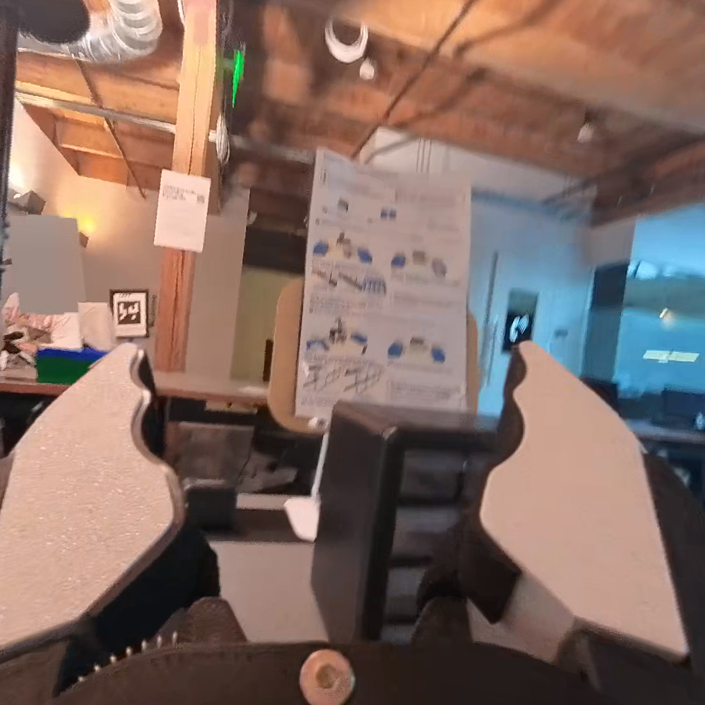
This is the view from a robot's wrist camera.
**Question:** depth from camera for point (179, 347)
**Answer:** around 275.5 centimetres

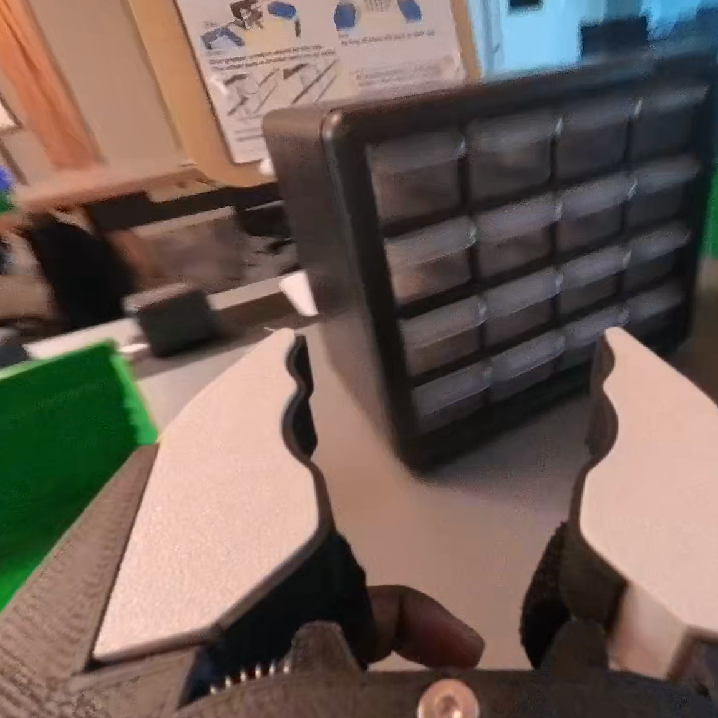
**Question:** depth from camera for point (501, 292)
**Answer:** around 29.7 centimetres

